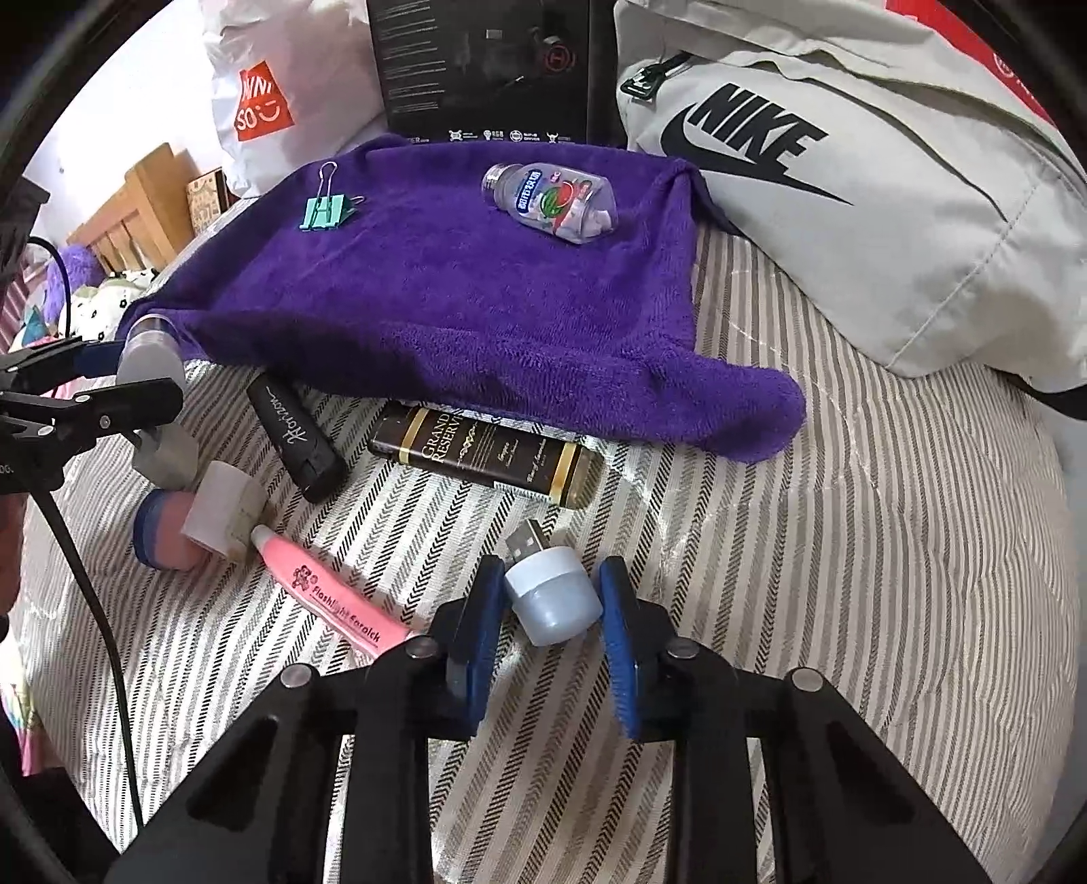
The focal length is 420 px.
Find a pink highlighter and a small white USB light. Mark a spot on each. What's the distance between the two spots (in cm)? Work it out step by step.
Pink highlighter: pixel (327, 592), depth ≈ 11.1 cm
Small white USB light: pixel (554, 595), depth ≈ 10.3 cm
Offset across the image ≈ 7.0 cm
Depth offset = 11.1 - 10.3 = 0.8 cm
Straight-line distance = sqrt(offset across the image^2 + depth offset^2) = sqrt(7.0^2 + 0.8^2) = 7.0 cm
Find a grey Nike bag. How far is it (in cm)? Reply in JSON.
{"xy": [849, 177], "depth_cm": 12.4}
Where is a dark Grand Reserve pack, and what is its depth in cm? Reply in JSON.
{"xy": [486, 451], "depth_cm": 13.8}
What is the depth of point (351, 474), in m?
0.14
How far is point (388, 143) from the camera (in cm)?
25.2
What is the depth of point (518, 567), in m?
0.11
